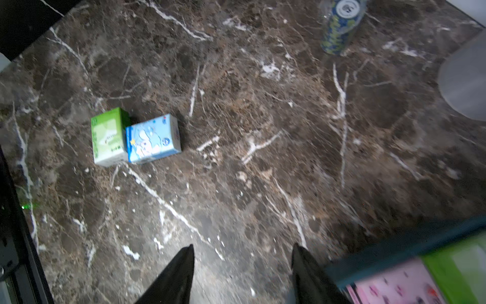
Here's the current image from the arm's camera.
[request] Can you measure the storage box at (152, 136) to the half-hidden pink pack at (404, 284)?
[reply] Close to 12.3 in.
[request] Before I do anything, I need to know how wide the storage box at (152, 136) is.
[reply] My estimate is 3.0 in.
